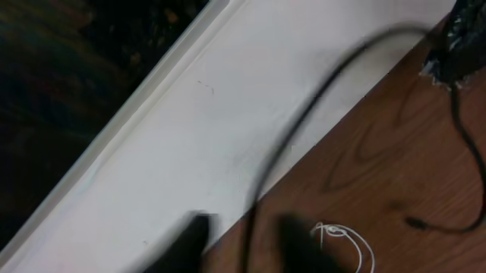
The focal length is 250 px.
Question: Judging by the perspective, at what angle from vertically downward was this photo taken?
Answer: 52 deg

